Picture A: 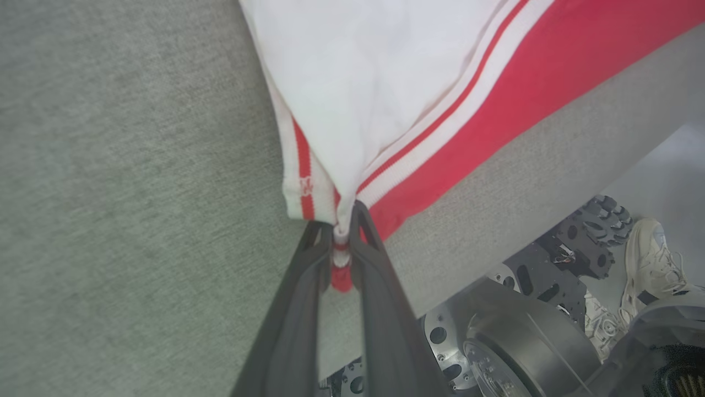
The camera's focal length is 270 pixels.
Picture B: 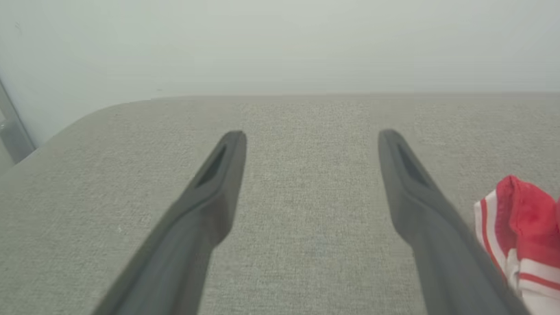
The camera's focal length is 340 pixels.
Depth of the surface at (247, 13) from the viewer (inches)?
22.7
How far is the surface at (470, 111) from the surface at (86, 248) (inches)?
15.7
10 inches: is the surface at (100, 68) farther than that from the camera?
yep
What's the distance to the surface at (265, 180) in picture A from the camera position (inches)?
4.4
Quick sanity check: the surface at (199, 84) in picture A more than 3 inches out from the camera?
yep
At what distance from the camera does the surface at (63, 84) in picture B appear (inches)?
29.0
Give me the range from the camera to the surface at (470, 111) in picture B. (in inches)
14.5
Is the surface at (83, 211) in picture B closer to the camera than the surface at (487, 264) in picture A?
nope
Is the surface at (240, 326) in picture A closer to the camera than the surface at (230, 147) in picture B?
nope
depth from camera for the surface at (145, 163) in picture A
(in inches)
3.8
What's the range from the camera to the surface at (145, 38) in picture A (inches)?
3.7
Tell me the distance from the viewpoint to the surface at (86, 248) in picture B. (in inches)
11.0
